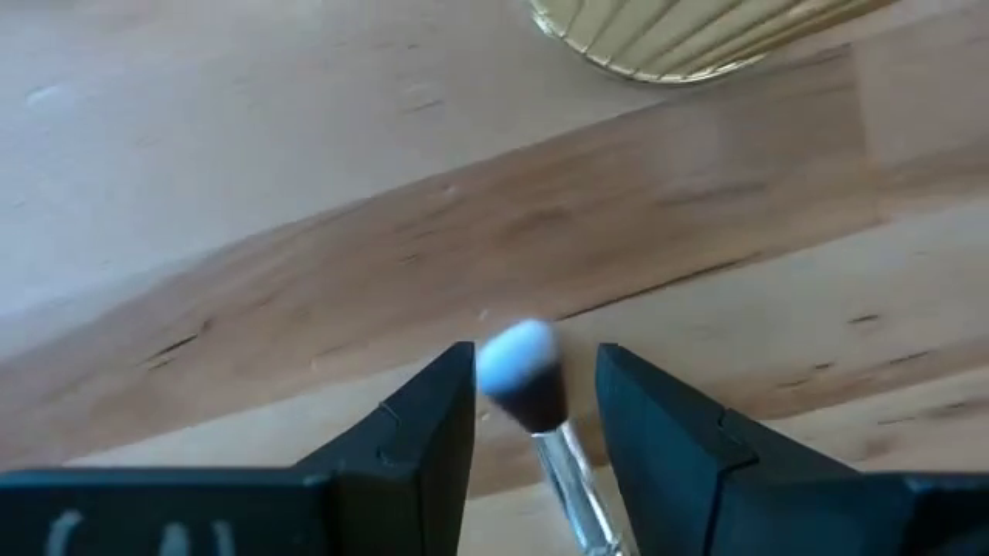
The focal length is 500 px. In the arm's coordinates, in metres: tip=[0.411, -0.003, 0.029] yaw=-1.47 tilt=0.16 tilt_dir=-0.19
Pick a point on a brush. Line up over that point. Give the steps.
Brush: at (519, 368)
Going straight down, the gripper lands at: (534, 344)
Offset right in the image: about -0.005 m
Offset up in the image: about -0.006 m
Image right, in the arm's axes = (cos(yaw), sin(yaw)) = (cos(-1.47), sin(-1.47)) = (0.101, -0.995)
Image up, in the arm's axes = (-sin(yaw), cos(yaw)) = (0.995, 0.101)
Move = offset right * image right + offset up * image up = -0.005 * (0.101, -0.995) + (-0.006) * (0.995, 0.101) = (-0.006, 0.004) m
Goal = tip + move = (0.411, -0.003) + (-0.006, 0.004) = (0.405, 0.001) m
Distance to move = sqrt((-0.006)^2 + 0.004^2) = 0.007 m
Lined up before the move (within 0.02 m)? 0.007 < 0.02, so yes
